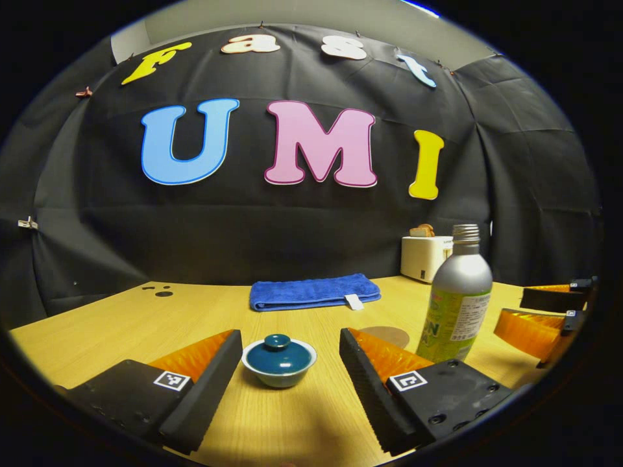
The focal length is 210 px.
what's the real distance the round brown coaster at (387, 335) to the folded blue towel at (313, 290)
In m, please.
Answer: 0.284
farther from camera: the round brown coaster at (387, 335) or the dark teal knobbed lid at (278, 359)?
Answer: round brown coaster
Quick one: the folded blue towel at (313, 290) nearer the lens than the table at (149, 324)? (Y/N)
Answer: N
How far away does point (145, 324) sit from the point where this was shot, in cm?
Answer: 27.3
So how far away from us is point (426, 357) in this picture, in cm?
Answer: 13.9
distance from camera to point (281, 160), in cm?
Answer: 59.1
